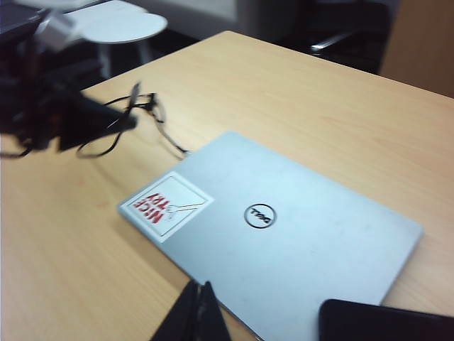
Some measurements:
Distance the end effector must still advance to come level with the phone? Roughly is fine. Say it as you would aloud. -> five inches
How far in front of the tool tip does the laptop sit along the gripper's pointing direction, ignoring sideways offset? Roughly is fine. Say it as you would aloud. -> nine inches
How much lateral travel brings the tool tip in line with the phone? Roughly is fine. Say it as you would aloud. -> right: four inches
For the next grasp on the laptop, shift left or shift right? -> right
